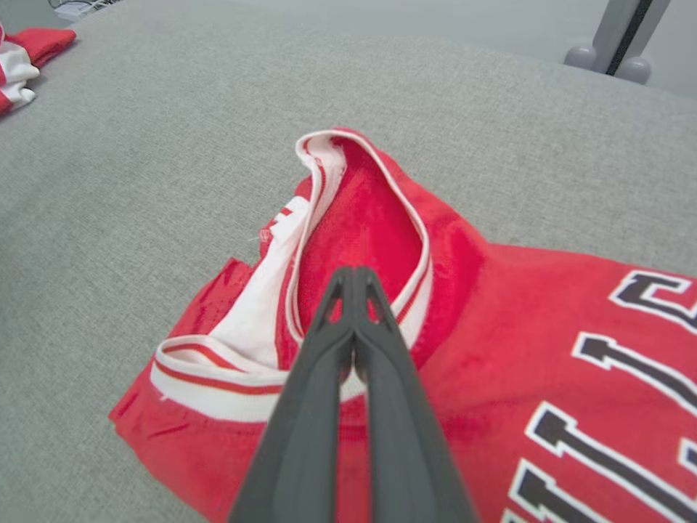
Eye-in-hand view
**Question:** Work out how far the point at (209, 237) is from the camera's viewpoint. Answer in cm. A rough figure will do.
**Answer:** 21

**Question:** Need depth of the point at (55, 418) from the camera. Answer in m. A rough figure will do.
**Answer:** 0.17

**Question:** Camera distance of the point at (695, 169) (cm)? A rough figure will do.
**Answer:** 20

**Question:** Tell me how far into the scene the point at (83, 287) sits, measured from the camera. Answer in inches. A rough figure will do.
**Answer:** 8

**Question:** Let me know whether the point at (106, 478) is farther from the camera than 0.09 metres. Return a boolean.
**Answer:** true

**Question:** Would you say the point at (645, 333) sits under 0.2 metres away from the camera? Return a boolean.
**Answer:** true

